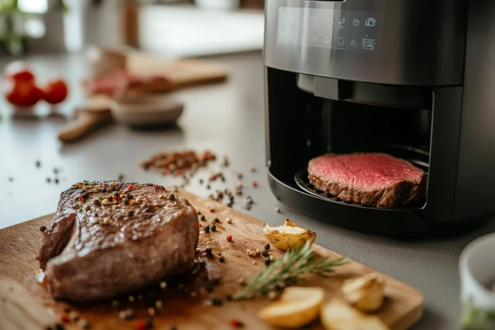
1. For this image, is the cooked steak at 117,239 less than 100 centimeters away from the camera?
Yes.
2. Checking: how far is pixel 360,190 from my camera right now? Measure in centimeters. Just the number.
74.2
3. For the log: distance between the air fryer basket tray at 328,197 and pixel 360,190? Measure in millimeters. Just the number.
39
